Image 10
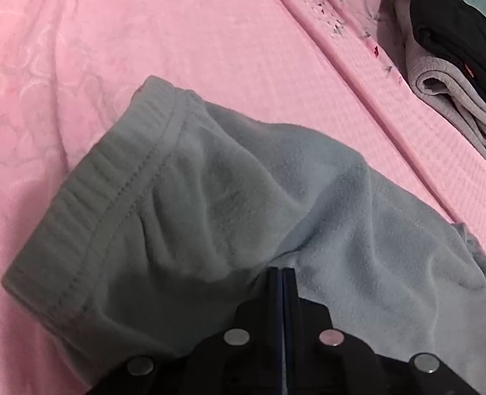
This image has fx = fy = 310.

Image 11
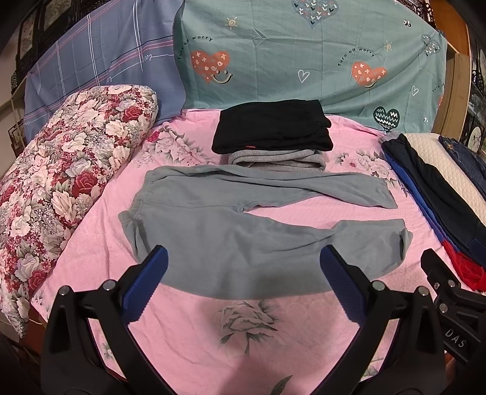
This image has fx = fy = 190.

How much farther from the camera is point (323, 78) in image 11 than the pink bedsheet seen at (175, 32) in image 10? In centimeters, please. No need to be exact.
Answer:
37 cm
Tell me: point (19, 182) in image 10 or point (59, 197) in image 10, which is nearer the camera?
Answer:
Point (59, 197) in image 10
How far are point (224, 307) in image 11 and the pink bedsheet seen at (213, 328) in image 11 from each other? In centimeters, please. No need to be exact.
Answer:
Around 3 cm
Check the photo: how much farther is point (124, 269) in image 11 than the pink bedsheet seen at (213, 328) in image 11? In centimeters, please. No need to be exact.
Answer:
Around 6 cm
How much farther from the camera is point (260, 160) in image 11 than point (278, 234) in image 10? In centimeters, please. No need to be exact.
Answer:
30 cm
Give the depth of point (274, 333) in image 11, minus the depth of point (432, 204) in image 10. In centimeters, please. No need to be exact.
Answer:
-4 cm
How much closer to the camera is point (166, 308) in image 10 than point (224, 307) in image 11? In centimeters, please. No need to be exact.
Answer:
13 cm
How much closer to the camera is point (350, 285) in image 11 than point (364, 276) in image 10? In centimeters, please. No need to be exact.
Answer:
6 cm
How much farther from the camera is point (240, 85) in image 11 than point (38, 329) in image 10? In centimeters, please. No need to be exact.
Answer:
53 cm
